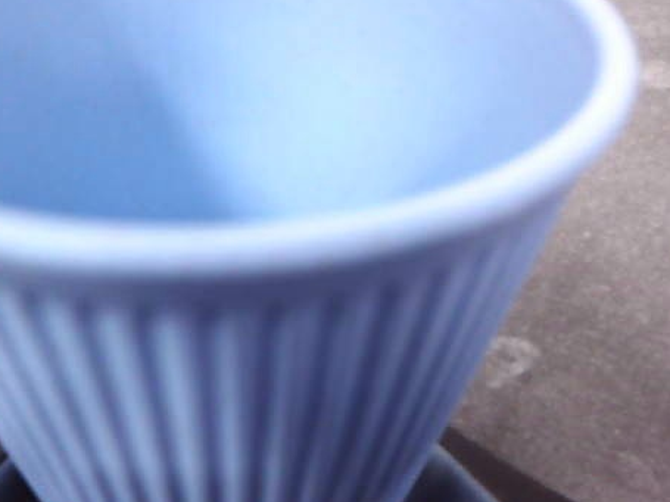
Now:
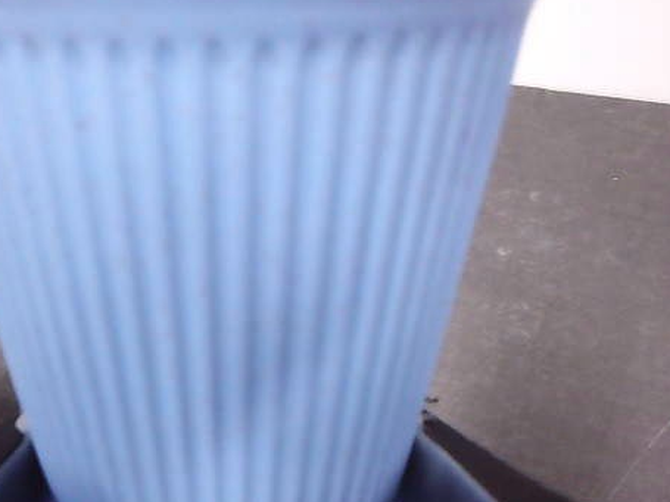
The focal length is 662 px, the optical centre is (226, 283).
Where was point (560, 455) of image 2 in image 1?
out of view
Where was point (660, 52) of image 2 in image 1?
out of view
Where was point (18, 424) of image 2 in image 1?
on the gripper
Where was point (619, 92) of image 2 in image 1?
out of view
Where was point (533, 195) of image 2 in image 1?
out of view
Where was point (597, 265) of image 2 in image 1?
out of view
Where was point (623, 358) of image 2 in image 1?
out of view
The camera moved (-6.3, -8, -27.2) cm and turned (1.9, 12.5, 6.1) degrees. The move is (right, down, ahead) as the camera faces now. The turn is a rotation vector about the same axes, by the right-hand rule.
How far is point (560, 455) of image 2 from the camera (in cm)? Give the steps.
Same point in image 1: out of view, so can't triangulate
Depth ≈ 42.3 cm
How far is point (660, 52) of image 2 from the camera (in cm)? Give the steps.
Same point in image 1: out of view, so can't triangulate
Depth ≈ 64.3 cm
